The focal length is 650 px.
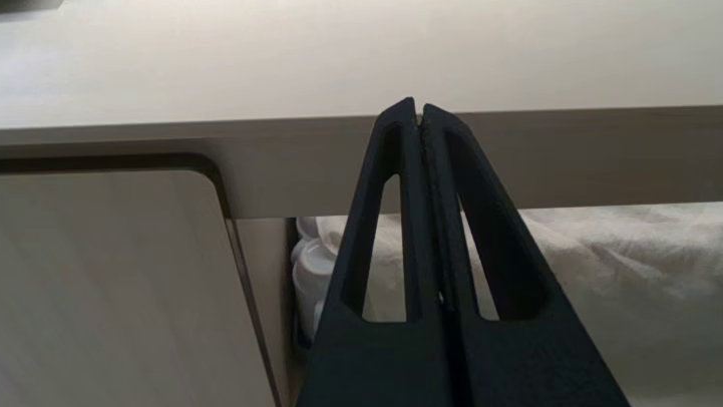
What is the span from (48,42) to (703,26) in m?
0.477

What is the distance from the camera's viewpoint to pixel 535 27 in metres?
0.466

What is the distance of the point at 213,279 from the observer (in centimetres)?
52.0

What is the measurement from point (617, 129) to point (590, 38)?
7.9 centimetres

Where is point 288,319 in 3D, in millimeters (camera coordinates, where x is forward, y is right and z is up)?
(773, -85, -133)

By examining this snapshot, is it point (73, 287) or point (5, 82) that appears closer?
point (5, 82)

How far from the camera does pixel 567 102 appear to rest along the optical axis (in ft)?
1.338

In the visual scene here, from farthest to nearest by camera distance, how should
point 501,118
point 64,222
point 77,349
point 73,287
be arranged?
point 77,349, point 73,287, point 64,222, point 501,118

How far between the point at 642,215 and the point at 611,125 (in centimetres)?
36.7

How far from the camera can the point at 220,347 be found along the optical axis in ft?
1.966

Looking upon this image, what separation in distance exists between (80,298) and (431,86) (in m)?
0.334

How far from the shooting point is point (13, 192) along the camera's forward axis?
441 mm

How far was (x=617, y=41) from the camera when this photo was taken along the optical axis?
17.78 inches

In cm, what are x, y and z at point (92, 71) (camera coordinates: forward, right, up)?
(44.3, -18.5, 9.1)

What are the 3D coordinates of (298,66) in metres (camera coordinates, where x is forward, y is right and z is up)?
(0.441, -0.043, 0.094)

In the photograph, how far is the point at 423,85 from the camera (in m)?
0.424

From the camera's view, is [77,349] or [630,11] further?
[77,349]

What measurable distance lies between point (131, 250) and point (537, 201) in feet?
0.984

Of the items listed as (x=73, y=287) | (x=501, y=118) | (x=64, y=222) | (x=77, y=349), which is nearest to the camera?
(x=501, y=118)

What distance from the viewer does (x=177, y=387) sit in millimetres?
658

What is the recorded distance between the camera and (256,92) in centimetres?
42.3

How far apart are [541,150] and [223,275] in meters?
0.259

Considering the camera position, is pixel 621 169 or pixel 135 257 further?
pixel 135 257
